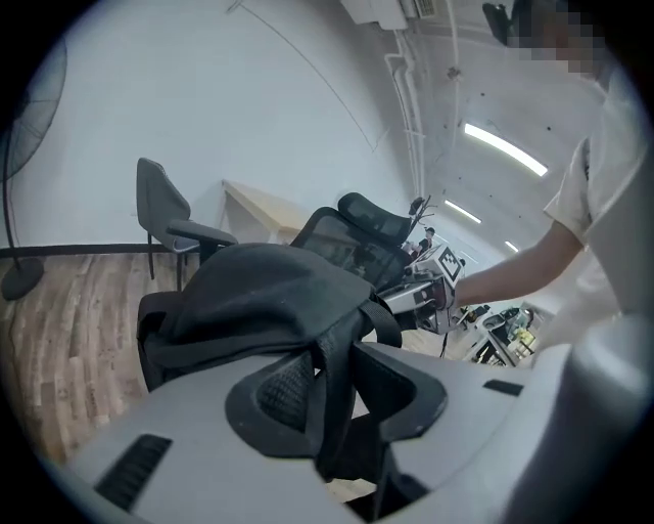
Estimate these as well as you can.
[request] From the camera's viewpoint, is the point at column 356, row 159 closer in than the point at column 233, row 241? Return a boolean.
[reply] False
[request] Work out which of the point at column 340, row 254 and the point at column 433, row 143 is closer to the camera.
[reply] The point at column 340, row 254
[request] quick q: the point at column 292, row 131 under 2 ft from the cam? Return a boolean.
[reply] False
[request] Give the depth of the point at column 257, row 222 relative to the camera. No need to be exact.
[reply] About 5 ft
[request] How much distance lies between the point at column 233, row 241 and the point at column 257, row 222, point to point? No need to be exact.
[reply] About 4 ft
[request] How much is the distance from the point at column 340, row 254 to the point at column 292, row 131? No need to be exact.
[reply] About 5 ft
